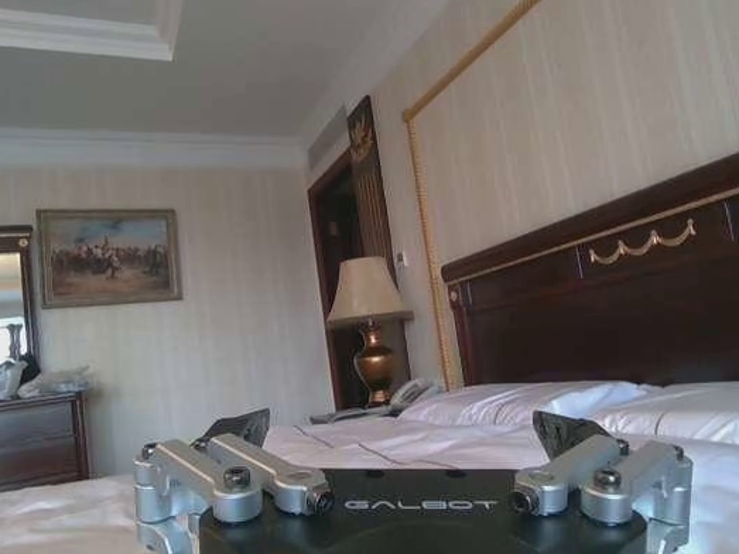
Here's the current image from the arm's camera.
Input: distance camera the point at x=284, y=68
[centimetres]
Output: 320.1 cm.
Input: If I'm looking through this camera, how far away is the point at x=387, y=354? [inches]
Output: 105.9 in.
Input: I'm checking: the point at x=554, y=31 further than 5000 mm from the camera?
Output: No.
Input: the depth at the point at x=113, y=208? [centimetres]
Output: 360.3 cm.
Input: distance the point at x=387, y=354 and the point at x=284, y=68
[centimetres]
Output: 174.9 cm.
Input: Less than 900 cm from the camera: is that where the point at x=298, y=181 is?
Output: Yes.
